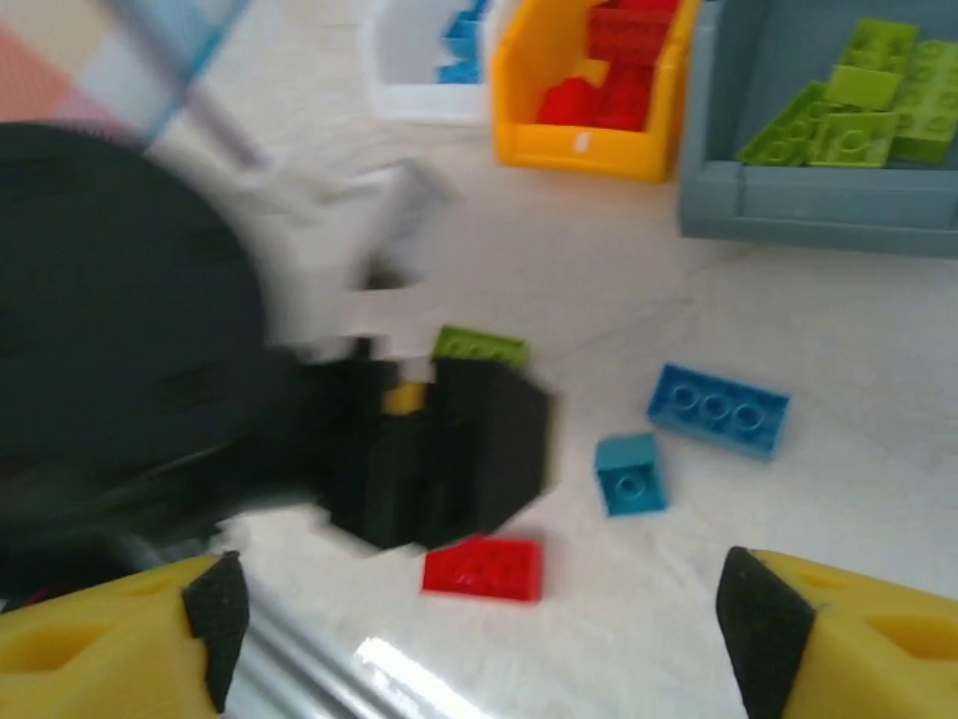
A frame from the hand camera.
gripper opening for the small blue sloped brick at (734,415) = 32 mm
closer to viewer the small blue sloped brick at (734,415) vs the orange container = the small blue sloped brick
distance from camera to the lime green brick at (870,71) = 306 mm
